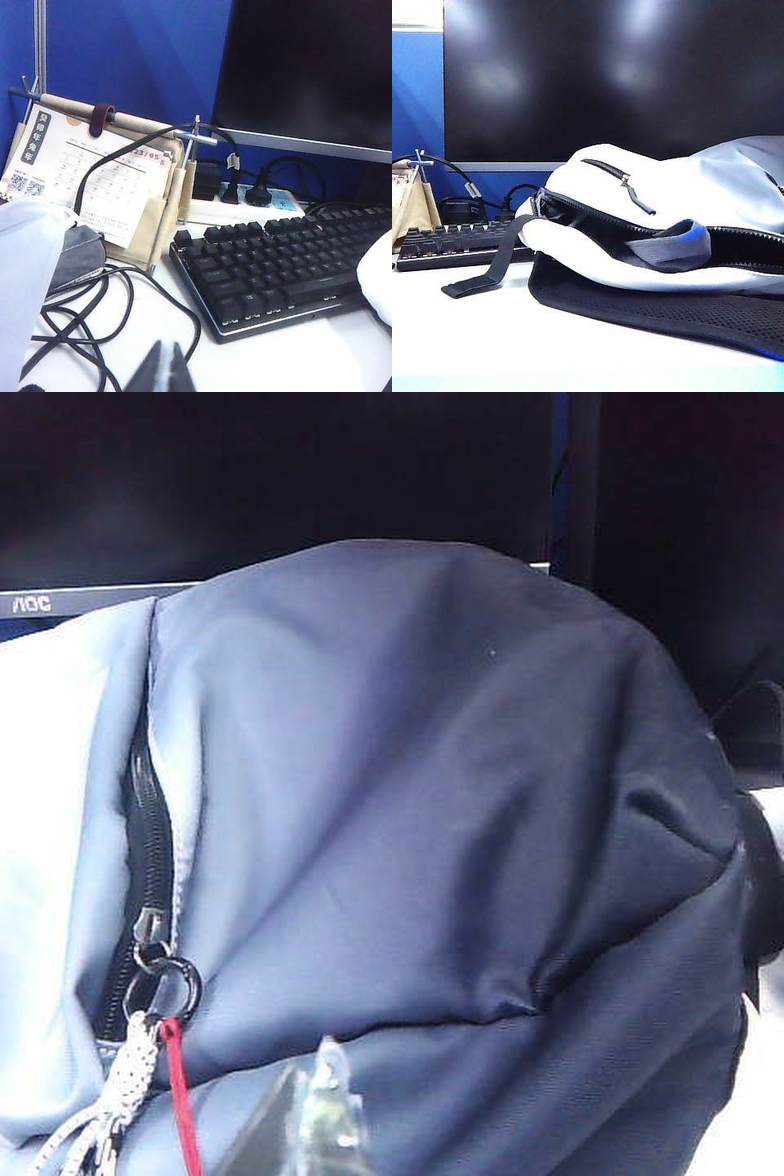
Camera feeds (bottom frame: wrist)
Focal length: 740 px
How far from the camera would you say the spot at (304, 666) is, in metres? 0.303
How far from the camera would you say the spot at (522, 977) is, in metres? 0.210
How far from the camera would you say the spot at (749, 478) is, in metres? 0.410
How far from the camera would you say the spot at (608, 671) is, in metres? 0.252
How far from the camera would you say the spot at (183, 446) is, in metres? 0.421
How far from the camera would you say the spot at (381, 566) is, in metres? 0.334
